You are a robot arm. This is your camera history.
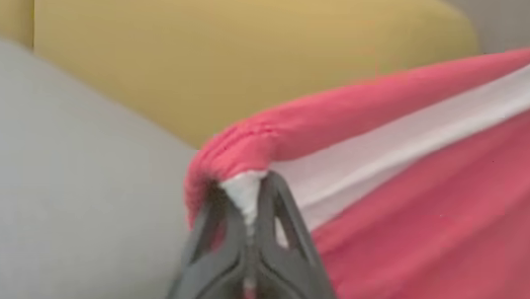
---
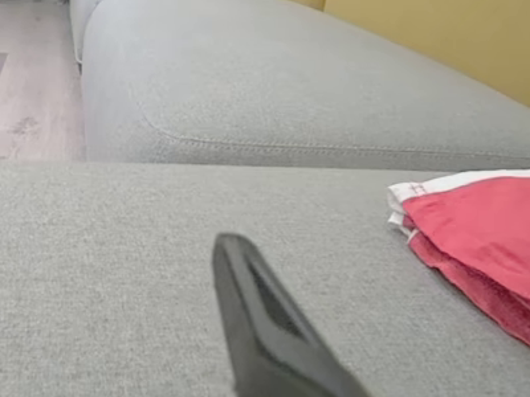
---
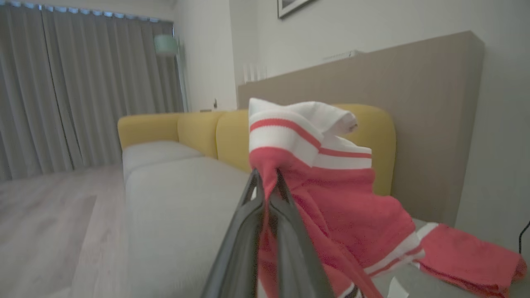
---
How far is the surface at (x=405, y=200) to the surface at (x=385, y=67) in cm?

53.9 centimetres

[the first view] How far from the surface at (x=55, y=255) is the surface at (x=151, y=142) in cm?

36.3 centimetres

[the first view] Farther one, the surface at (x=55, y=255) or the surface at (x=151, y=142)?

the surface at (x=151, y=142)

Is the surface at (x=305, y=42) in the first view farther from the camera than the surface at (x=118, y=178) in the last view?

nope

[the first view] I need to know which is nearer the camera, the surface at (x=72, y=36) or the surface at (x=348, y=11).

the surface at (x=348, y=11)

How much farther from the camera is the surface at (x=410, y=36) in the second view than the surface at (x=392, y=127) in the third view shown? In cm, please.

61.4 centimetres

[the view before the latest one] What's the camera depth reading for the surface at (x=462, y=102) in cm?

91.4 centimetres

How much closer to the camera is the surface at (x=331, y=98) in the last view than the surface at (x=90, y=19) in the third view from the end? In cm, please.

15.4 centimetres

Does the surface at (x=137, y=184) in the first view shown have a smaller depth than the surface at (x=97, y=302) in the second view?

nope

